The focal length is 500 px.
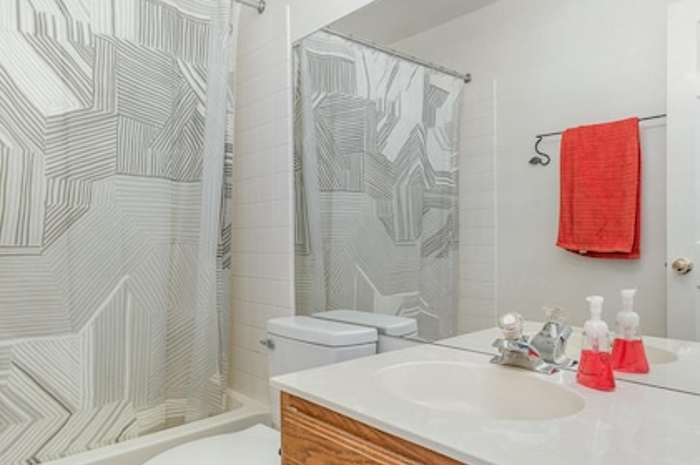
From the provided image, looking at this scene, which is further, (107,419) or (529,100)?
(107,419)

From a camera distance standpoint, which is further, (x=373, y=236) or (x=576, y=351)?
(x=373, y=236)

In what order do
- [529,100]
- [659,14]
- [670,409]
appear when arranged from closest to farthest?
1. [670,409]
2. [659,14]
3. [529,100]

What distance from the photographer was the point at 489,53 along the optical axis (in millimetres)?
1247

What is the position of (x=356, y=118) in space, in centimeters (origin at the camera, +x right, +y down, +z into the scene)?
(2, -38, 169)

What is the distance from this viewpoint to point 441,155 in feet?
4.48

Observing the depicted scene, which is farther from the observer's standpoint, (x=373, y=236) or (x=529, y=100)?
(x=373, y=236)

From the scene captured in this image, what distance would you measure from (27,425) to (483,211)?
1501 millimetres

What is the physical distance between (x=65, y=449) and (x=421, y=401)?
121 cm

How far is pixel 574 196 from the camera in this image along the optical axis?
3.63 ft

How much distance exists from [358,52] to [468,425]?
1274mm

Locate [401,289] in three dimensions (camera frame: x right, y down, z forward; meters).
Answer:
(0.15, 0.18, 1.50)

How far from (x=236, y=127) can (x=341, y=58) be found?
669 millimetres

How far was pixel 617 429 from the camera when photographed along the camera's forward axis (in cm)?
73

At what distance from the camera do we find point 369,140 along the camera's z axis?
1643mm

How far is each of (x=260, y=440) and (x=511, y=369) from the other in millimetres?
770

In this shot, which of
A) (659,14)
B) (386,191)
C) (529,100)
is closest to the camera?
(659,14)

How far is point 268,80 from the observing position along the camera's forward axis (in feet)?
6.56

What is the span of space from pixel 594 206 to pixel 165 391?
1521 millimetres

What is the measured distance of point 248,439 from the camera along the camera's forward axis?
142cm

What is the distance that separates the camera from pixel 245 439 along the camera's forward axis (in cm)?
142

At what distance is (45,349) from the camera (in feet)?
4.95

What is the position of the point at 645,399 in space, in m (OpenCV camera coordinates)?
(0.51, 0.29, 0.86)
